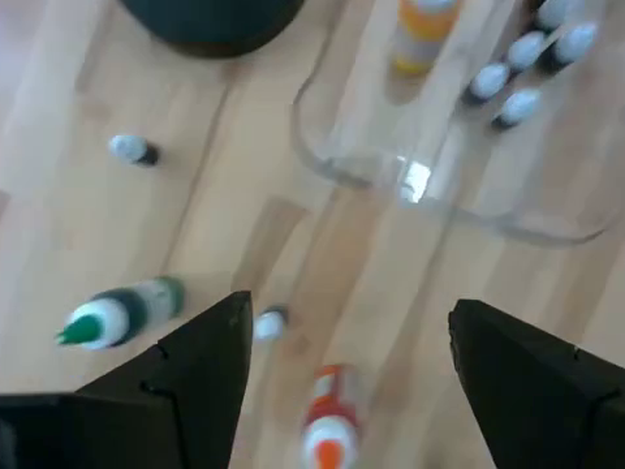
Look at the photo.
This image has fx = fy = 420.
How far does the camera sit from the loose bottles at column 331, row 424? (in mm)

Close to 236 millimetres.

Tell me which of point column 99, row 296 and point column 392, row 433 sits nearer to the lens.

Point column 99, row 296, by the look of it.

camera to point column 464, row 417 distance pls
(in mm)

Somewhere near 313 millimetres.

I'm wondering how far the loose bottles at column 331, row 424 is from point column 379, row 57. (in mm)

251 millimetres or so.

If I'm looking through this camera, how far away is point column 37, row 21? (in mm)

Roughly 332 millimetres from the viewpoint.

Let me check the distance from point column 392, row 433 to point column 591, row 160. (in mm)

My estimate is 248 millimetres.

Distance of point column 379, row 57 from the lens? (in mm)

Roughly 310 millimetres.

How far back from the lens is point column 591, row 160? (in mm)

298 millimetres, roughly.

